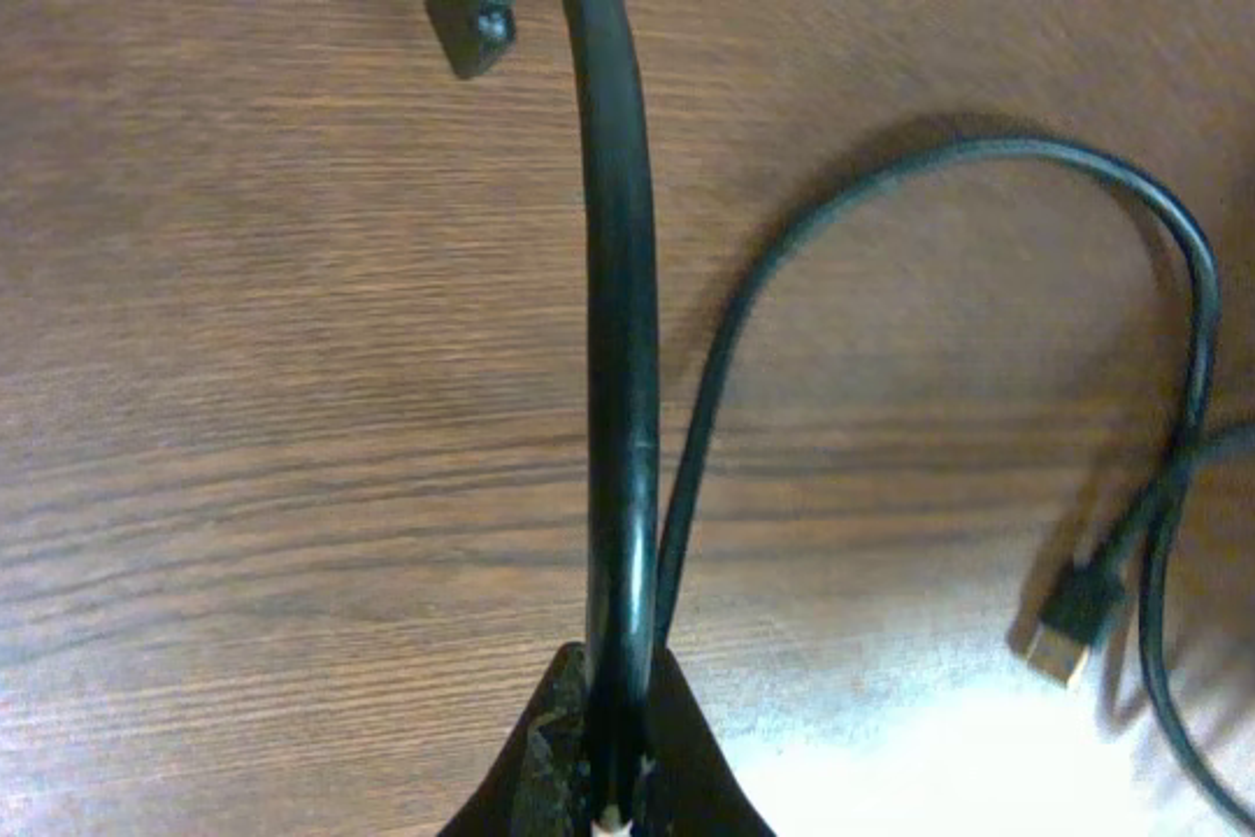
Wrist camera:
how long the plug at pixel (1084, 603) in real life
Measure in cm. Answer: Approximately 3.4 centimetres.
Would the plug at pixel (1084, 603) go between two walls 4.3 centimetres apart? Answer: Yes.
